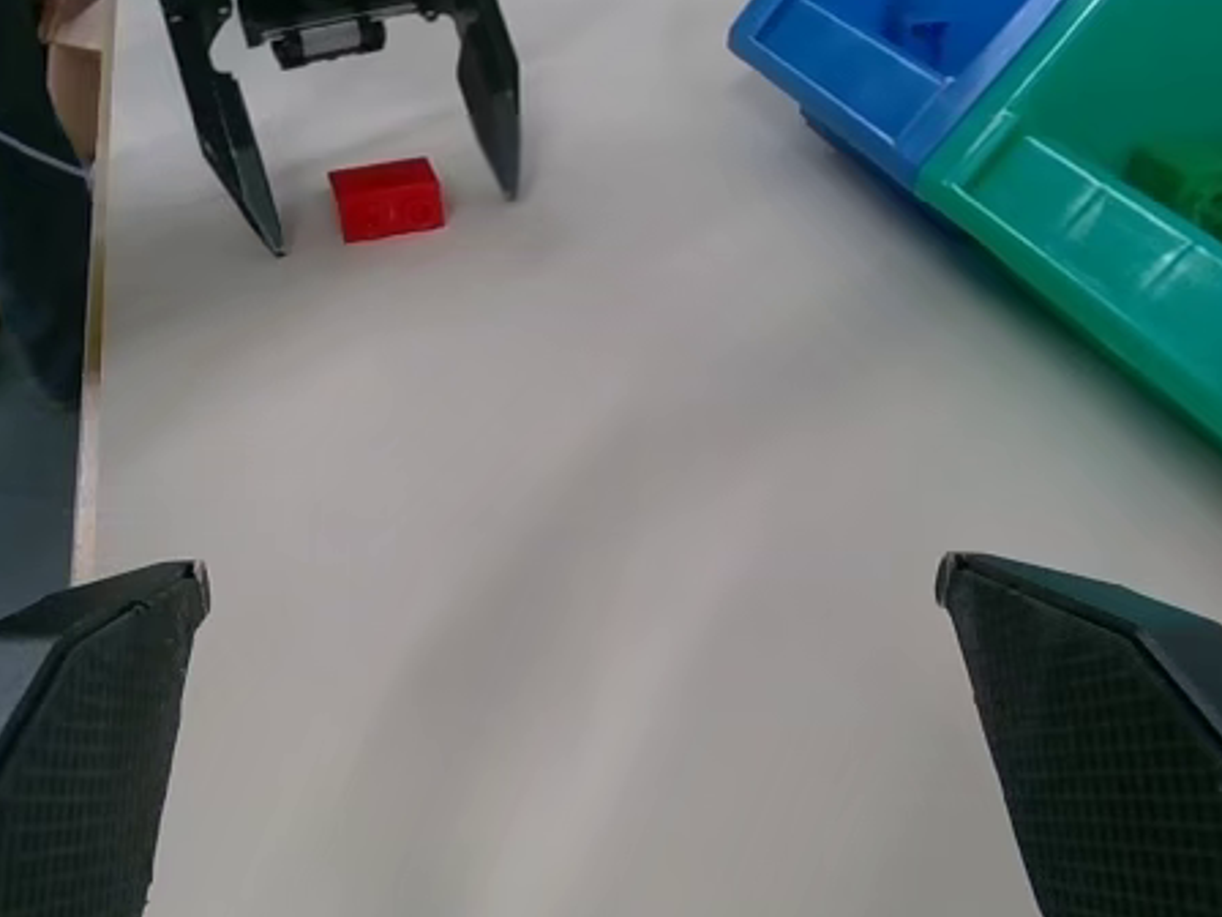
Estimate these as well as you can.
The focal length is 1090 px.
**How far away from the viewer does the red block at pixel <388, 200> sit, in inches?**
13.3 in

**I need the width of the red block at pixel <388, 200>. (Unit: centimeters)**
2.1 cm

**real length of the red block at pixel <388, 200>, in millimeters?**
32 mm

